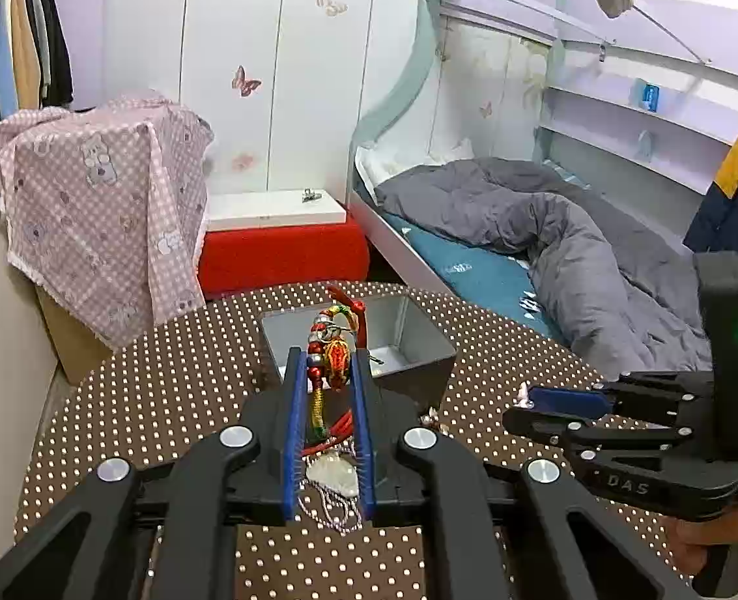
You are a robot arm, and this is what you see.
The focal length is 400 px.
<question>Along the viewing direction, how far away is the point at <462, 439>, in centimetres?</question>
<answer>32.2 cm, roughly.</answer>
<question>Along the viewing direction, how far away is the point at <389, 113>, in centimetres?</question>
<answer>169.2 cm, roughly.</answer>
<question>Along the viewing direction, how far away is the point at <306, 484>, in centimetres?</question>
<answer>27.0 cm, roughly.</answer>
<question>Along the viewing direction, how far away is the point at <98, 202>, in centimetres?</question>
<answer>81.0 cm, roughly.</answer>
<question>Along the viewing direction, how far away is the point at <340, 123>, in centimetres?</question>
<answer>166.9 cm, roughly.</answer>
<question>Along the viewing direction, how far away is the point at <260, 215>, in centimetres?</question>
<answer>147.1 cm, roughly.</answer>
